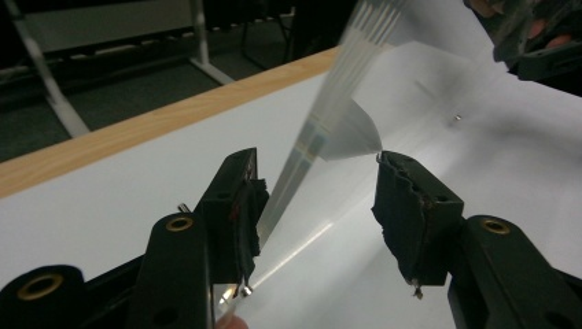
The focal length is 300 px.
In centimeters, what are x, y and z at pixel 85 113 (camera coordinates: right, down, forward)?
(-96.0, -24.2, 138.3)

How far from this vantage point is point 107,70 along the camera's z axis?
1682mm

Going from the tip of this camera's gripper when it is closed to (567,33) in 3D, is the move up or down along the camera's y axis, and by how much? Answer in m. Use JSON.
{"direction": "up", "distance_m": 0.124}

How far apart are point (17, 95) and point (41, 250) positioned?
1.752m

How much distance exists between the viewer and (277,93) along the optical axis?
37.9 centimetres

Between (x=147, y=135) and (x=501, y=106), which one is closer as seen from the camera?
(x=147, y=135)

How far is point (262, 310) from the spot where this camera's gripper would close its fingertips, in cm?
11.2

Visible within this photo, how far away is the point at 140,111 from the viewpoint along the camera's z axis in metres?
1.438

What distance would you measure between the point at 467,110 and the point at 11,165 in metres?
0.507

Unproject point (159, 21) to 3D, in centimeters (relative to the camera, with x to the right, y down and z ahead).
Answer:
(-74.9, -82.0, 168.9)

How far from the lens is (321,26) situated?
1.467 m

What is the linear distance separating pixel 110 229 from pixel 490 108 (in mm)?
455

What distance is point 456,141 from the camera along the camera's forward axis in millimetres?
332

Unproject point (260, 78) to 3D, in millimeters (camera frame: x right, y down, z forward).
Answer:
(-46, -129, 445)

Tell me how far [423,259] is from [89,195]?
252 mm

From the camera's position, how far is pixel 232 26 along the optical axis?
2.256 m

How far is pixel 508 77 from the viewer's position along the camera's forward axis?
0.488 meters

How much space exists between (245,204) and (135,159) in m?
0.230

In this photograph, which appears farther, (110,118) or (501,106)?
(110,118)

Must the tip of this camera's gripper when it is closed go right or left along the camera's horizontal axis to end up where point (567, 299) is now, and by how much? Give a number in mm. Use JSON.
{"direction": "right", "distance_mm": 34}

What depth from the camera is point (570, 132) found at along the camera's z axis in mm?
369

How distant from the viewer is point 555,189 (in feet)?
0.931

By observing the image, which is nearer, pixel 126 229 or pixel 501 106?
pixel 126 229

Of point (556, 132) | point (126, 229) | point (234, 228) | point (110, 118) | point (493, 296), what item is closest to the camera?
point (493, 296)

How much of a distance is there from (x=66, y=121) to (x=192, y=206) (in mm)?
1397

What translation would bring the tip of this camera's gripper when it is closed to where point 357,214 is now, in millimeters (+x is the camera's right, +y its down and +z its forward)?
(44, 38, 129)

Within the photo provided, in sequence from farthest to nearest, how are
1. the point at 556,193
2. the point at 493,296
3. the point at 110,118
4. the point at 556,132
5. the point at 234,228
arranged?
the point at 110,118, the point at 556,132, the point at 556,193, the point at 234,228, the point at 493,296
